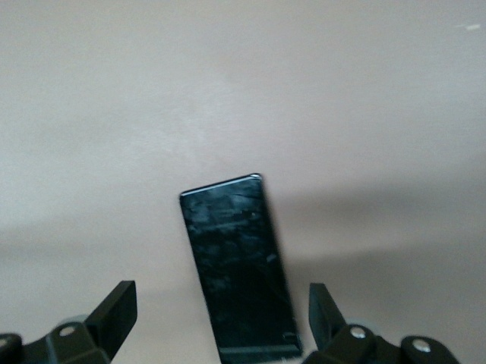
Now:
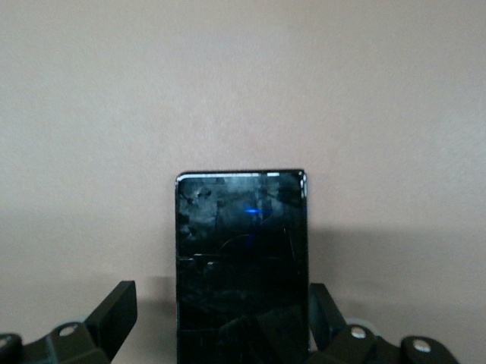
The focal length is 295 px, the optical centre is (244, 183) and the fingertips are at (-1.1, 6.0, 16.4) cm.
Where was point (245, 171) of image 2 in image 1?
[220, 183]
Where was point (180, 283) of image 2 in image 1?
[198, 264]
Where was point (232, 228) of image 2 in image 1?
[221, 221]
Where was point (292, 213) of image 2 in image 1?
[256, 203]
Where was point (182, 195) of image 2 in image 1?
[184, 207]
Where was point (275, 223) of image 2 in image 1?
[247, 212]
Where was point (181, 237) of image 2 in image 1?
[190, 234]
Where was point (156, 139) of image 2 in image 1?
[159, 173]
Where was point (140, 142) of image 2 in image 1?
[150, 178]
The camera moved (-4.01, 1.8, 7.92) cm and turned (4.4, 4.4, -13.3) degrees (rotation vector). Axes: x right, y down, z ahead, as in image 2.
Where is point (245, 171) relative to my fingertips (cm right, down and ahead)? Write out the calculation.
In image 1: (220, 183)
Lens distortion: small
Corrected for the turn = (220, 183) rotated by (-4.4, -4.4, 13.3) degrees = (195, 197)
Disparity in x = 195 - 245 = -50 px
Pixels from centre = 195 - 244 = -49 px
Depth = (focal length × move right - pixels from centre × move ahead) / disparity = (295 × (-4.01) - (-49) × 7.92) / (-50) = (-1182.95 - (-388.08)) / (-50) = -794.87 / (-50) = 15.9 cm
Right of the camera = (x - centre x) × depth / focal length = (245 - 244) × 15.9 / 295 = 0.1 cm
Down from the camera = (y - centre y) × depth / focal length = (171 - 183) × 15.9 / 295 = -0.6 cm
Offset = (right, down, depth) - fingertips = (0.1, -0.6, 15.9) - (-1.1, 6.0, 16.4) = (1.2, -6.6, -0.5) cm
Between the fingers? no
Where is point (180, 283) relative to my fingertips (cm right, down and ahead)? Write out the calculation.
In image 1: (198, 264)
Lens distortion: small
Corrected for the turn = (198, 264) rotated by (-4.4, -4.4, 13.3) degrees = (152, 274)
Disparity in x = 152 - 180 = -28 px
Pixels from centre = 152 - 244 = -92 px
Depth = (focal length × move right - pixels from centre × move ahead) / disparity = (295 × (-4.01) - (-92) × 7.92) / (-28) = (-1182.95 - (-728.64)) / (-28) = -454.31 / (-28) = 16.2 cm
Right of the camera = (x - centre x) × depth / focal length = (180 - 244) × 16.2 / 295 = -3.5 cm
Down from the camera = (y - centre y) × depth / focal length = (283 - 183) × 16.2 / 295 = 5.5 cm
Offset = (right, down, depth) - fingertips = (-3.5, 5.5, 16.2) - (-1.1, 6.0, 16.4) = (-2.4, -0.5, -0.2) cm
Between the fingers? maybe
